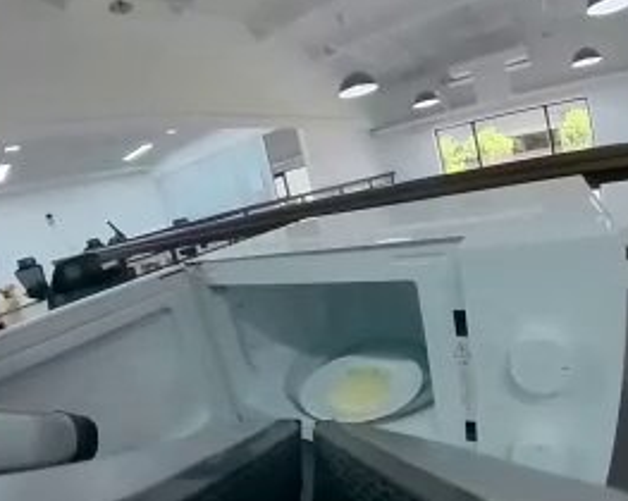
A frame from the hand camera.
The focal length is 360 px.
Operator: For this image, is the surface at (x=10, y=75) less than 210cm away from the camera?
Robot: No
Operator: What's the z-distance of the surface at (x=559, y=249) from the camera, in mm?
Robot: ~183mm
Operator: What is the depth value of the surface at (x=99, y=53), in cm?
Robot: ~346.1cm
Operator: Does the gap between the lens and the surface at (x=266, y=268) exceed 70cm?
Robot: No
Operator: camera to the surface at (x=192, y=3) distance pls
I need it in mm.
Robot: ~3858mm
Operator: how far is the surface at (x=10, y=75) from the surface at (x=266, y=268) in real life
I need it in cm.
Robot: ~424.7cm
